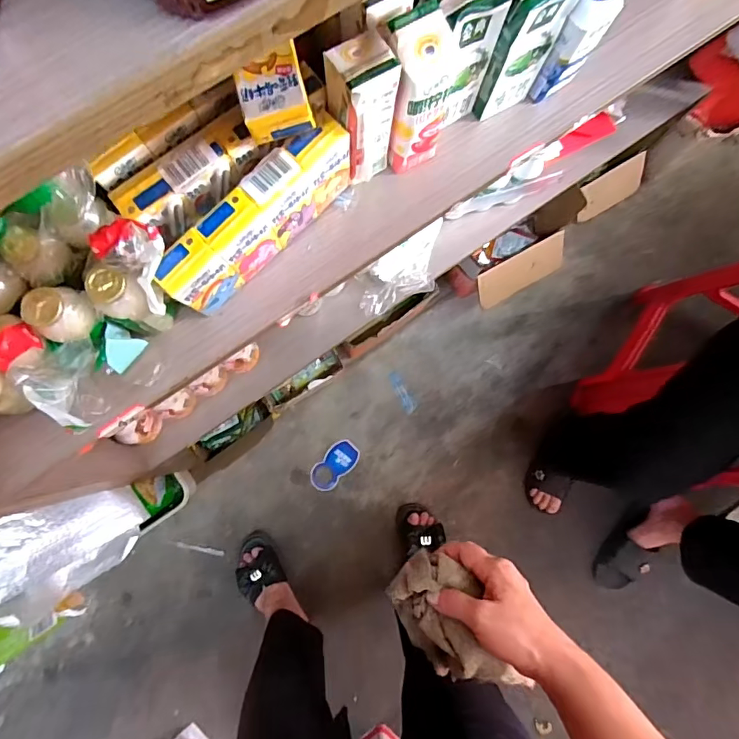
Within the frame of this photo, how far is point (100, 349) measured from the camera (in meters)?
0.390

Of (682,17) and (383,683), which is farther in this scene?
(383,683)

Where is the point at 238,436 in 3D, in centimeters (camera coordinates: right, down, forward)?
(-26.7, 13.7, 98.2)

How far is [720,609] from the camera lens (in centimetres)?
117.7

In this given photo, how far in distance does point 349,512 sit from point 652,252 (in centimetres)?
103.7

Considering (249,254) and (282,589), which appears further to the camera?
(282,589)

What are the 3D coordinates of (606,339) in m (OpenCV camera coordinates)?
(0.631, -0.080, 1.285)

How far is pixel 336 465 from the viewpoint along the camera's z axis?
1130 mm

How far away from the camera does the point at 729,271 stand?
0.927m

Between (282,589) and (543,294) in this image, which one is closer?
(282,589)

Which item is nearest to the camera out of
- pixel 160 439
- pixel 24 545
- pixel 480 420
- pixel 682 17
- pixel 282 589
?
pixel 682 17

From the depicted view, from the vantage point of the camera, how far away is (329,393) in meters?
1.146

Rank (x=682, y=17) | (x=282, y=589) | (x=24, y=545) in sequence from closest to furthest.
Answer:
(x=682, y=17), (x=24, y=545), (x=282, y=589)

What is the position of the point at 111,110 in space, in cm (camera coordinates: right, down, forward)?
(-8.0, -8.0, 14.9)

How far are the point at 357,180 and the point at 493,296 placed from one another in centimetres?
60.1

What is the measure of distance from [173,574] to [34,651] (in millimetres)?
339

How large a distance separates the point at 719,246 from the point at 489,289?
2.250ft

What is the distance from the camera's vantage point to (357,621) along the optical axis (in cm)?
111.7

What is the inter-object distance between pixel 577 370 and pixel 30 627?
1227mm

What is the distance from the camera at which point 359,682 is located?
3.588 feet

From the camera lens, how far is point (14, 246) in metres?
0.365

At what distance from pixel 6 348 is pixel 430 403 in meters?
0.925

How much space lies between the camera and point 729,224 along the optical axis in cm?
119.9
